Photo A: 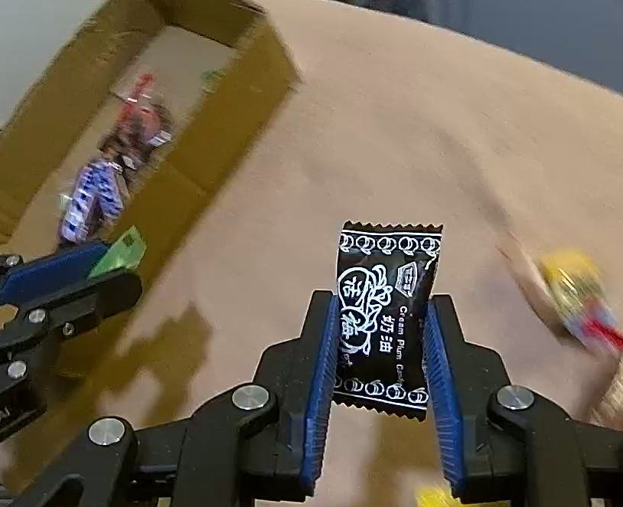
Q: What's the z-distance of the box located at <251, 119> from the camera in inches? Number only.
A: 10.7
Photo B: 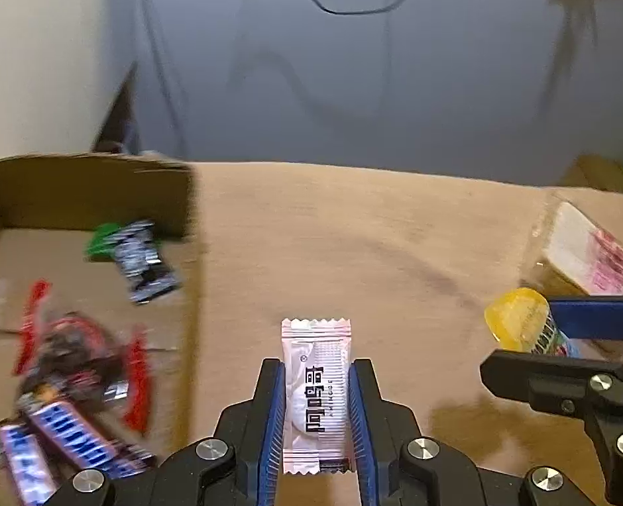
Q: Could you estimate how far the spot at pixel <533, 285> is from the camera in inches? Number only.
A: 9.9
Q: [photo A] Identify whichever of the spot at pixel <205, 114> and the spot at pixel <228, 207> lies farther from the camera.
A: spot at pixel <228, 207>
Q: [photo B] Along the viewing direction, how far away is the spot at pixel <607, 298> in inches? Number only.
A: 5.1
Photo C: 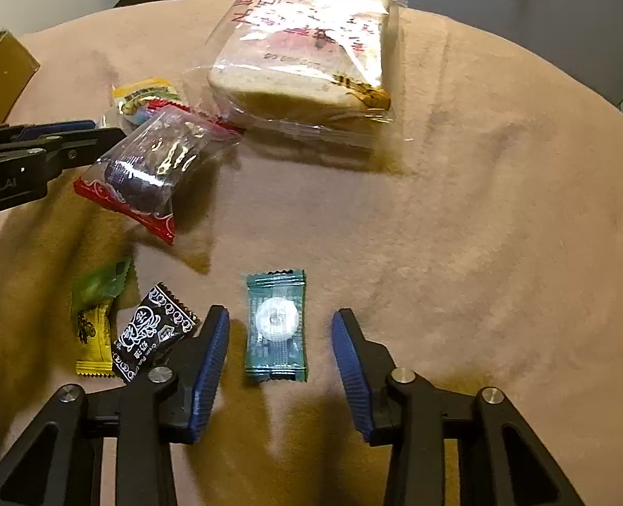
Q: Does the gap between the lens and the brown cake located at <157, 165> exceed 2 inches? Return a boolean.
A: true
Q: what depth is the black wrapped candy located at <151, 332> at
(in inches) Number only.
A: 4.7
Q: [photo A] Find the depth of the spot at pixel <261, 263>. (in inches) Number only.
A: 10.1
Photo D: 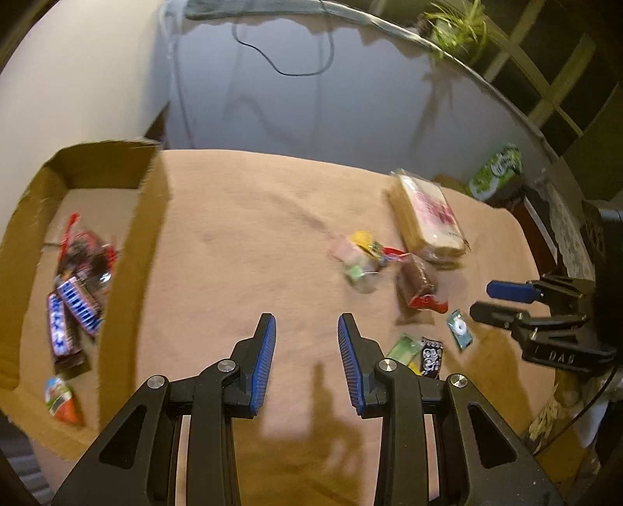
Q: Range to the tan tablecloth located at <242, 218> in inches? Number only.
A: 8.5
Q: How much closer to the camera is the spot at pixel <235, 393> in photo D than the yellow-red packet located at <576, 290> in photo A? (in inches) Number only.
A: 4.5
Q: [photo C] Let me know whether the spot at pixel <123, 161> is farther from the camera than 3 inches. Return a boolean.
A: true
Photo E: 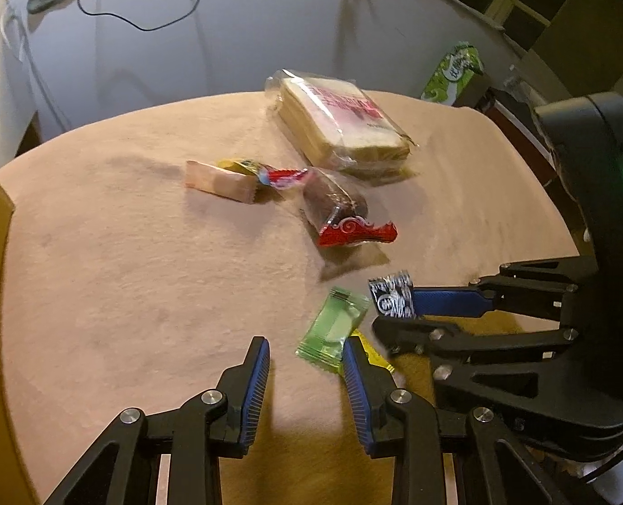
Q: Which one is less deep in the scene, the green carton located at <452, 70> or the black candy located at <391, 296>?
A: black candy
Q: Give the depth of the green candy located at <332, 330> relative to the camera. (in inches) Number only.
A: 5.9
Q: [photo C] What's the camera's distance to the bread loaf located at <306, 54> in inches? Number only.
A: 4.2
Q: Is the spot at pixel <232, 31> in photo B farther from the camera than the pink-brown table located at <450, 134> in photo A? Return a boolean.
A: true
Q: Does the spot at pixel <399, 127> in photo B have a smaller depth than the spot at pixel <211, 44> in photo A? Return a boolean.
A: false
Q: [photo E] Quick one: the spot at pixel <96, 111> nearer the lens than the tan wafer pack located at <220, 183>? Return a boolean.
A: false
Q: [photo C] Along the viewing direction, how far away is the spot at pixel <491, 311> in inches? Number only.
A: 4.3
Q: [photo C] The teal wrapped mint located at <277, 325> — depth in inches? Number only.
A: 4.6
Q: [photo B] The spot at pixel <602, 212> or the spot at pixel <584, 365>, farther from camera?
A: spot at pixel <602, 212>
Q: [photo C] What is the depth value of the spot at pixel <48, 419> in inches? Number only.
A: 1.9
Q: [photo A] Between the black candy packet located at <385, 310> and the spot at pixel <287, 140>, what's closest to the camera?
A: black candy packet located at <385, 310>
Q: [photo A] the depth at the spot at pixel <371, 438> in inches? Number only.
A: 8.3
